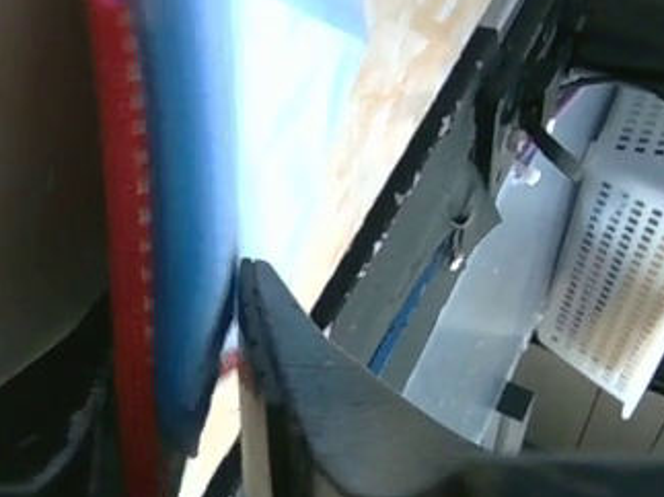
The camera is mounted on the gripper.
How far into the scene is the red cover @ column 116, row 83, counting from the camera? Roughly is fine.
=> 10 centimetres
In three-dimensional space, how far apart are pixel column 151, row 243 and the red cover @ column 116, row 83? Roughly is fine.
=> 2 centimetres
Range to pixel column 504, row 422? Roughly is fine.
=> 82 centimetres
